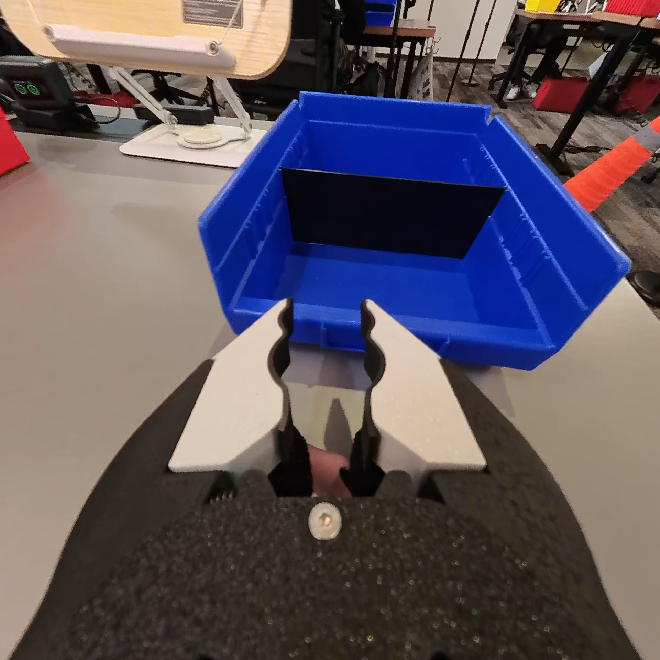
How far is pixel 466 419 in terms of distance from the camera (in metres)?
0.073

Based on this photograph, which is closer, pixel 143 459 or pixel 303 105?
pixel 143 459

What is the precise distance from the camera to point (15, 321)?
226 mm

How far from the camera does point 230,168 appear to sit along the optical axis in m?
0.422

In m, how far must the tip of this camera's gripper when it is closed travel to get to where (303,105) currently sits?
0.291

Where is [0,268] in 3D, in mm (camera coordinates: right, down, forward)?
(-315, -59, 264)

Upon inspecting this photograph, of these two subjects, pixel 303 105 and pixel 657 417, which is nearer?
pixel 657 417

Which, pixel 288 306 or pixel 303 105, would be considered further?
pixel 303 105

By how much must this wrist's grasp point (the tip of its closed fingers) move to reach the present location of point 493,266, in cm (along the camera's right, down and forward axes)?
(13.9, -3.9, 8.2)

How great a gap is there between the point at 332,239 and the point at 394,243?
6.5 cm

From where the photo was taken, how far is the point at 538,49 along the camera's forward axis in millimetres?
3177

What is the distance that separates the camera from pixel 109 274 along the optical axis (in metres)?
0.265

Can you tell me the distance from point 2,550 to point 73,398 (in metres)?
0.081

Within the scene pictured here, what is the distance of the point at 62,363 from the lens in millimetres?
203

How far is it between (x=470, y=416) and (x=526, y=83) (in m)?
5.422

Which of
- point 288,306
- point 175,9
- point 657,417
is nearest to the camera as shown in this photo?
point 288,306

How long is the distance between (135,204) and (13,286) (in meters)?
0.157

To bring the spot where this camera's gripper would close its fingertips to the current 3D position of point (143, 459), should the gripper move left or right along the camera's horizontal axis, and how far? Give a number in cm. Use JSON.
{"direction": "left", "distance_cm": 4.2}

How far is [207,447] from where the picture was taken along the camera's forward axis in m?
0.066

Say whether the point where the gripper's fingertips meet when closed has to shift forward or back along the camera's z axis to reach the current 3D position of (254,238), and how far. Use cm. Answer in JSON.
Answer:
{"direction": "forward", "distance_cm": 5.2}

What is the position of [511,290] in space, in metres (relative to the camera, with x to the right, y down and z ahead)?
(0.135, -0.029, 0.206)

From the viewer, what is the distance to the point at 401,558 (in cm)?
4.5

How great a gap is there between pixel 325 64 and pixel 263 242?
5.473 feet

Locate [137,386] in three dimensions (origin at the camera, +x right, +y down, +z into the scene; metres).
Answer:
(-0.135, 0.040, 0.194)

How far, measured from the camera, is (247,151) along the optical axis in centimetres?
45.3

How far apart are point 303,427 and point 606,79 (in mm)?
3014

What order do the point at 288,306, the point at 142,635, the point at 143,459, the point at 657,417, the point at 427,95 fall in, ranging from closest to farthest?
the point at 142,635 < the point at 143,459 < the point at 288,306 < the point at 657,417 < the point at 427,95
